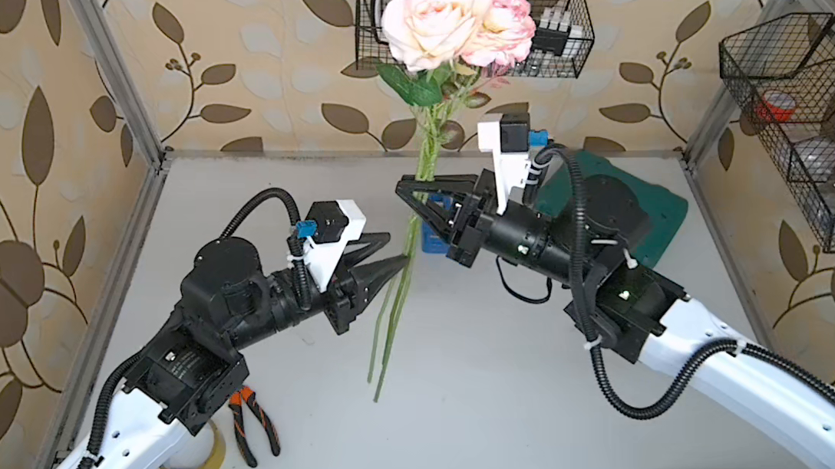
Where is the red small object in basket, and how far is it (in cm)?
(764, 108), 82.8 cm
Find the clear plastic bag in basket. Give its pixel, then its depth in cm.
(819, 159), 81.1 cm
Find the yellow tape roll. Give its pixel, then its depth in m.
(209, 468), 0.802 m
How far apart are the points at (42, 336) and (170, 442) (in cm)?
54.8
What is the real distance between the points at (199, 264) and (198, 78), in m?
0.731
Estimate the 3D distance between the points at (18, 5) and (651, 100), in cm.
112.8
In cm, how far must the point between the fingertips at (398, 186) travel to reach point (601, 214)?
20.4
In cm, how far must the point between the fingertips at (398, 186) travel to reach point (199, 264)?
21.2
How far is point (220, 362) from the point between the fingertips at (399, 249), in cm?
22.2
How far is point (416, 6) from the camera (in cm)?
43.5
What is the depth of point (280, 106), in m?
1.159
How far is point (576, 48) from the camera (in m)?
0.852
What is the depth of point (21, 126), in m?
0.839
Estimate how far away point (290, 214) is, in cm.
52.7
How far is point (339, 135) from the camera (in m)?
1.225
